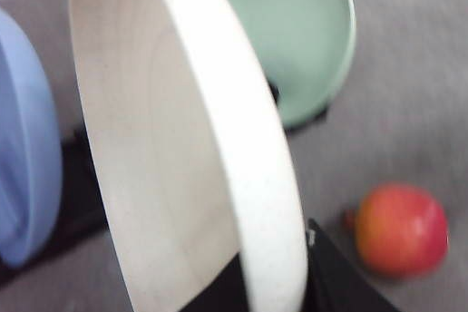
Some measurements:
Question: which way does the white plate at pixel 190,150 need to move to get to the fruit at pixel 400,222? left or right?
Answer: Right.

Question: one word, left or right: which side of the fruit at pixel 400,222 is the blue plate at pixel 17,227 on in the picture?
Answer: Left.

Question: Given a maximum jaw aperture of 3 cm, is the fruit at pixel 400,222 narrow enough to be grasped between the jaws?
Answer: No.

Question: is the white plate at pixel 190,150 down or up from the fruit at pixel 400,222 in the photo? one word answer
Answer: Up.

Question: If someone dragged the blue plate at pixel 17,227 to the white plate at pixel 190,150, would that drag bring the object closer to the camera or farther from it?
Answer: Closer.

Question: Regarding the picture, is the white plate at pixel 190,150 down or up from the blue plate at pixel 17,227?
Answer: Up.

